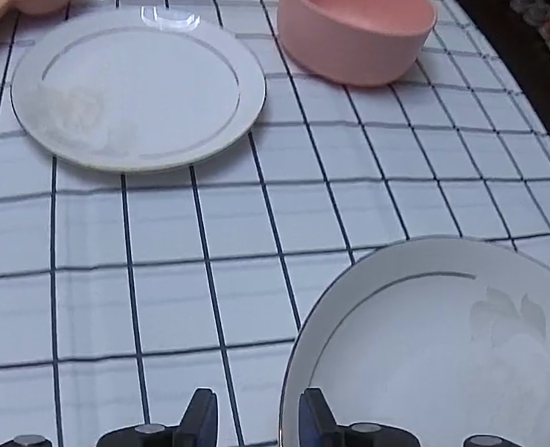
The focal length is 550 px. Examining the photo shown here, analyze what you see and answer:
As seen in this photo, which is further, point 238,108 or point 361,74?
point 361,74

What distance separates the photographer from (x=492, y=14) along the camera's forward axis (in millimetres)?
2210

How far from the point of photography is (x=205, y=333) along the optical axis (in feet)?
0.82

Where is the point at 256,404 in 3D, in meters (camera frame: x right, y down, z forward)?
(-0.008, 0.080, 0.236)

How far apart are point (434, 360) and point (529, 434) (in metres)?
0.07

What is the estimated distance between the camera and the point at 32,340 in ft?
0.75

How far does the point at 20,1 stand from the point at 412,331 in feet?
1.08

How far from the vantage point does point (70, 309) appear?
0.24 meters

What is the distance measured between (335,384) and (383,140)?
0.602 feet

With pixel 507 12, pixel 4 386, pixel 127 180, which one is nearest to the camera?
pixel 4 386

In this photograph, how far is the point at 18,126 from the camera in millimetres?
303

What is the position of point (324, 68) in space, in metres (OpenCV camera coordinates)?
(0.034, -0.106, 0.366)

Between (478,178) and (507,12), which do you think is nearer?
(478,178)

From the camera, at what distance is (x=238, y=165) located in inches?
12.48

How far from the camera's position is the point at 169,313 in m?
0.25

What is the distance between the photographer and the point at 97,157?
0.942ft

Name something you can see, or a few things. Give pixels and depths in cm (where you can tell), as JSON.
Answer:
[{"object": "white plate", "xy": [471, 369], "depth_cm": 26.1}, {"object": "pink bowl", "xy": [355, 18]}]

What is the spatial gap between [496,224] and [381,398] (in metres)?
0.15
